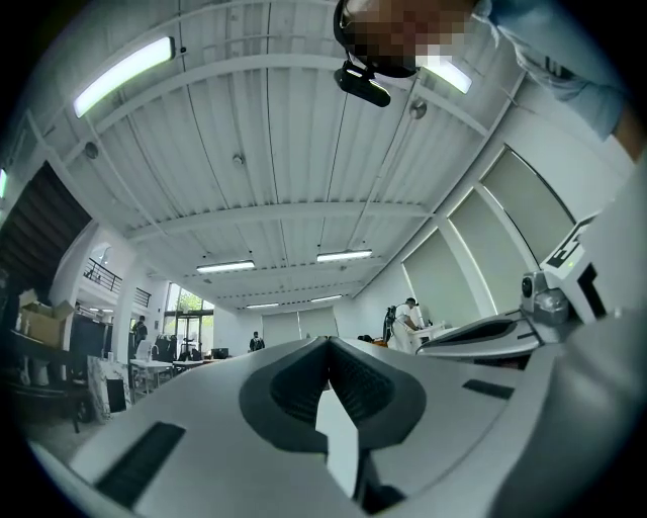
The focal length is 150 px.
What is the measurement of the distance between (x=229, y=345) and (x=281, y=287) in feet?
9.513

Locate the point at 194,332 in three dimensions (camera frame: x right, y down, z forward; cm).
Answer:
(-465.8, 263.1, 419.8)

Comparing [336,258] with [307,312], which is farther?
[307,312]

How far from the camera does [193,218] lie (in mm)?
1795

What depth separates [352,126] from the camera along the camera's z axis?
130.1 cm

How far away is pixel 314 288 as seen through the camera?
4957 millimetres

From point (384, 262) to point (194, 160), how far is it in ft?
14.396

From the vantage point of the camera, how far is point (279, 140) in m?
1.318

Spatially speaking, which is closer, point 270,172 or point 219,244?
point 270,172

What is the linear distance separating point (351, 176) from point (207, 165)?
1774 millimetres

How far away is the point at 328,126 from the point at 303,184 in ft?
2.525

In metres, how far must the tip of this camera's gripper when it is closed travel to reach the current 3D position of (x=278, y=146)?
1.856

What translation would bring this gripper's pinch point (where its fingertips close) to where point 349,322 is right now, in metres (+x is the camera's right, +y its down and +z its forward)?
(0.868, 2.118, 4.894)

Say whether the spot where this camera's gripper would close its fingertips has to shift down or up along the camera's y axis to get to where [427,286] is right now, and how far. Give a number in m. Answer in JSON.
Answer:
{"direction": "down", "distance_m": 0.562}

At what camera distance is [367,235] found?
10.229 ft

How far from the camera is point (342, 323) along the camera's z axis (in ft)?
16.509

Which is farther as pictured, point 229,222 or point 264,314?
point 264,314

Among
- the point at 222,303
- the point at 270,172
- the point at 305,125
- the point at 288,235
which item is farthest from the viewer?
the point at 222,303

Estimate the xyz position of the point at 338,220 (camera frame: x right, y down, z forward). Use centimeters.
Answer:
(24.4, -67.7, 255.4)

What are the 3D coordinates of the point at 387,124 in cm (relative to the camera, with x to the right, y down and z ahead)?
(70.8, -149.7, 129.0)

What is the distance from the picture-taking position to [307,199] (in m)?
2.102

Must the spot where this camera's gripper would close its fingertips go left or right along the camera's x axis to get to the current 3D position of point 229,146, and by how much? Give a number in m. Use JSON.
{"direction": "left", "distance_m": 0.994}

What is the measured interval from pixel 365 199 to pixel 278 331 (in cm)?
477.8

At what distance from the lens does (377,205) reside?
90.83 inches

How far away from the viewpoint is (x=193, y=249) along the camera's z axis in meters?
2.416

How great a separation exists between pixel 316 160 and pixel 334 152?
0.221 meters

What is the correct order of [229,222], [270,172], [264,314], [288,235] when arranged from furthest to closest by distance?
[264,314] > [288,235] > [229,222] > [270,172]
